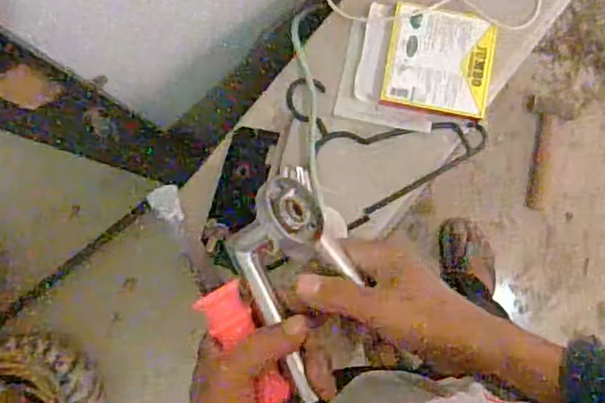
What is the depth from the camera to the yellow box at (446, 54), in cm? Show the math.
Edge pixels: (385, 53), (492, 72)
Real span across the line of sight ~ 14.1 cm
Span in the image = sqrt((492 - 385)**2 + (72 - 53)**2) = 109 px
Focal length ~ 630 px
Distance = focal length * real span / span in the image = 630 * 14.1 / 109 = 81.5 cm
